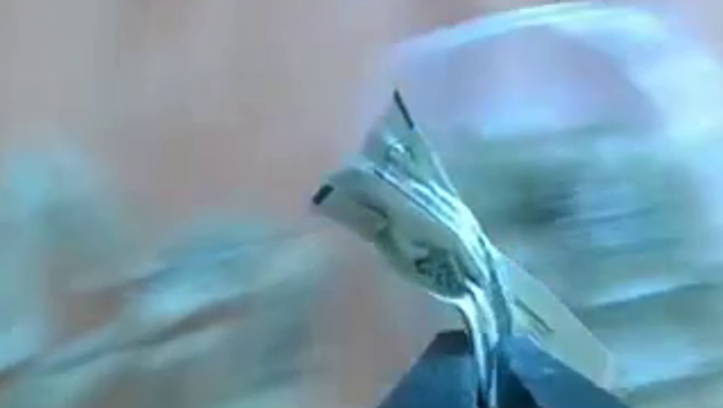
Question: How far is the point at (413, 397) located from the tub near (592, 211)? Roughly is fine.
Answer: 168 mm

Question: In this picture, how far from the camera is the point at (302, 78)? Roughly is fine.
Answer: 259 mm

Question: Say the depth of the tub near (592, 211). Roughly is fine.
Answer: 233 mm

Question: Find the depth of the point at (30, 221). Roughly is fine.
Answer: 240 mm

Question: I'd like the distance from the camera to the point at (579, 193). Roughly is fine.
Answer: 238 mm

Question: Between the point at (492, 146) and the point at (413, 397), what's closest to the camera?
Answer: the point at (413, 397)

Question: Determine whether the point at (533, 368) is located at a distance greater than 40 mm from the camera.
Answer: yes

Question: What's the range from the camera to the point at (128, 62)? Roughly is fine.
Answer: 262 mm

